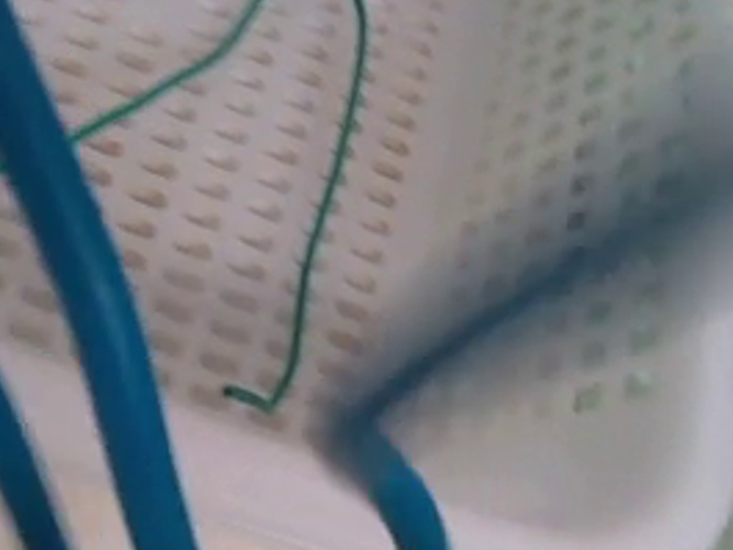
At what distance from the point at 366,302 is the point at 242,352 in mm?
40

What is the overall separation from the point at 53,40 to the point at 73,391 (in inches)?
6.45

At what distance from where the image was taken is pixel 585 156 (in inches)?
10.92

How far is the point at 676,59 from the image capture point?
0.264 meters

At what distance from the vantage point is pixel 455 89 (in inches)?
13.56

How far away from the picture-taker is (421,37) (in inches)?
13.70

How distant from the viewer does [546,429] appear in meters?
0.240

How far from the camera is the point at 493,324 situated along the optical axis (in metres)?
0.278

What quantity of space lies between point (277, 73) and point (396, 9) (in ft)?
0.166

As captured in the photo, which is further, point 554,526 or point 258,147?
point 258,147

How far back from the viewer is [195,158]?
0.301 m

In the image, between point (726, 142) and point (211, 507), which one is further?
point (726, 142)

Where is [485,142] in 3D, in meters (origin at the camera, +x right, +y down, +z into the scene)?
(0.034, -0.038, 0.319)

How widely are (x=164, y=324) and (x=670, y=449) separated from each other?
13.3cm

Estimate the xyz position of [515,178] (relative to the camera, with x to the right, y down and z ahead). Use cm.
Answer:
(4.0, -2.6, 29.8)

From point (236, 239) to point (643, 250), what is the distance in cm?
11.0

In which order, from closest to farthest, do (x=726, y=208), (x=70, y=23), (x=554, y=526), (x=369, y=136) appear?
(x=554, y=526)
(x=726, y=208)
(x=70, y=23)
(x=369, y=136)

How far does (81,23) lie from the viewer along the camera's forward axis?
30.3 cm

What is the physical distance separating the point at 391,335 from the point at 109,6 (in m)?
0.122

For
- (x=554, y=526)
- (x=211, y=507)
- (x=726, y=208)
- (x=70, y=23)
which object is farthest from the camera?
(x=70, y=23)

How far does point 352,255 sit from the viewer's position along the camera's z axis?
12.17 inches

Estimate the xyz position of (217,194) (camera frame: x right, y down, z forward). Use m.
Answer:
(-0.041, -0.022, 0.300)
